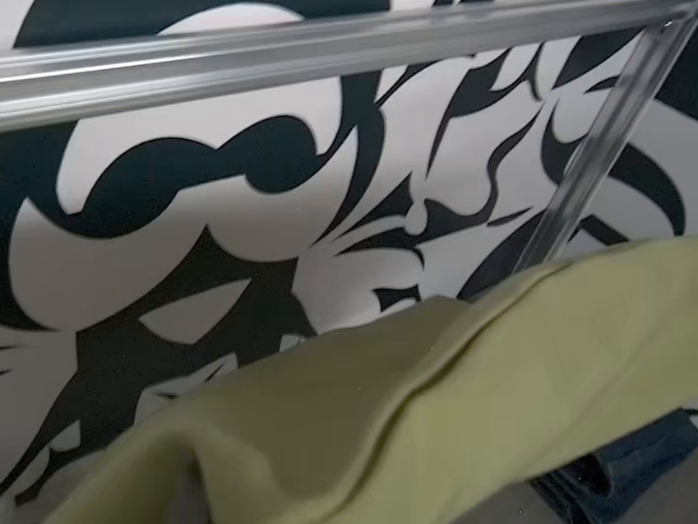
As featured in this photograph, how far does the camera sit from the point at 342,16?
15.92 inches

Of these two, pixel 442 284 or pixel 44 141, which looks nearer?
pixel 44 141

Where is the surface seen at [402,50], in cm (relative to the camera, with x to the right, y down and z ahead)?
(3.9, -15.3, 43.0)

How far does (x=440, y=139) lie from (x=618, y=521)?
1.372 feet

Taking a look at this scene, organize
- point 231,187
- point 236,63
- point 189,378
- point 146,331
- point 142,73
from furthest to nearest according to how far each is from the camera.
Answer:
point 189,378 > point 146,331 > point 231,187 > point 236,63 > point 142,73

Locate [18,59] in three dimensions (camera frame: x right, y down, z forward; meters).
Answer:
(-0.171, -0.098, 0.248)

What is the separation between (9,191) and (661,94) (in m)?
0.778

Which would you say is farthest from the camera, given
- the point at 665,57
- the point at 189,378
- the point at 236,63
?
the point at 665,57

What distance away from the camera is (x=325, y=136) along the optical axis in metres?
0.487

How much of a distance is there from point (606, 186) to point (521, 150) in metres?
0.191

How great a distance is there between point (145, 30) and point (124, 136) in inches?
2.90

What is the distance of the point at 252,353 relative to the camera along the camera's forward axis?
62.8 centimetres

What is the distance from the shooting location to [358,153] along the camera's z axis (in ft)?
1.753

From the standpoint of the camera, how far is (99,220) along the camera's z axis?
376 mm

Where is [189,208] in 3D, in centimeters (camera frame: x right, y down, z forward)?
(-12.9, -4.1, 43.0)

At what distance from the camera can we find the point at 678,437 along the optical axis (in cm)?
75.8

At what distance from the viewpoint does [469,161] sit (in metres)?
0.679

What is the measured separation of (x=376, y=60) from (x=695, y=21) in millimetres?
507

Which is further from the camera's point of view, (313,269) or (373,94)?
(313,269)

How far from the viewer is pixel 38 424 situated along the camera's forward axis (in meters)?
0.466

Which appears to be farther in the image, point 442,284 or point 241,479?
point 442,284

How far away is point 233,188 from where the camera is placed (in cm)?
45.1

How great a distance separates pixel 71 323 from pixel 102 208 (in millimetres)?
107
